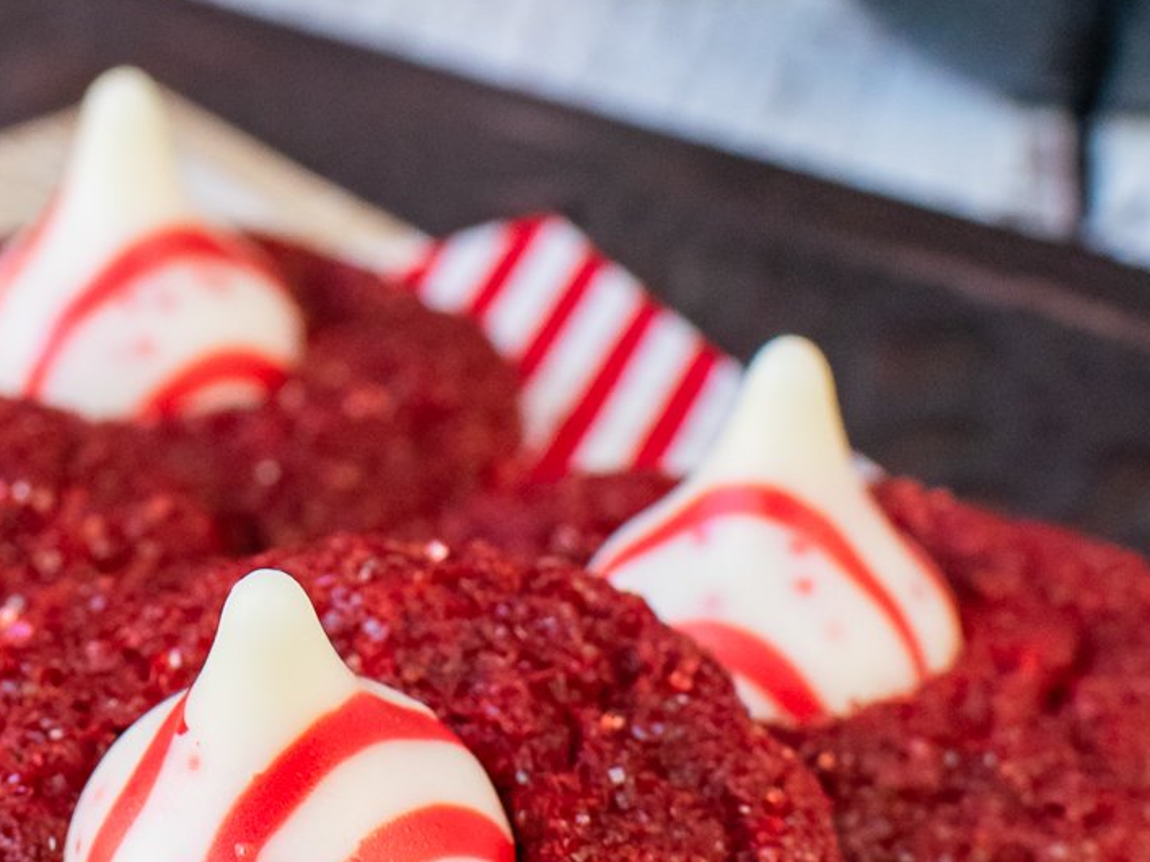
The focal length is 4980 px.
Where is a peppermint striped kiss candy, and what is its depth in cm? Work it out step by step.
Pixel: (287, 831)
Edges: (70, 831), (509, 838)
Size in pixels = sqrt((509 - 70)^2 + (838 - 831)^2) = 439 px
Actual size ≈ 2.4 cm
Distance = focal length * actual size / size in pixels = 4980 * 2.4 / 439 = 27.2 cm
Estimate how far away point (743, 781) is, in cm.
27.8
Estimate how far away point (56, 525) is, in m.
0.31
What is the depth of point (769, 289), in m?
0.36
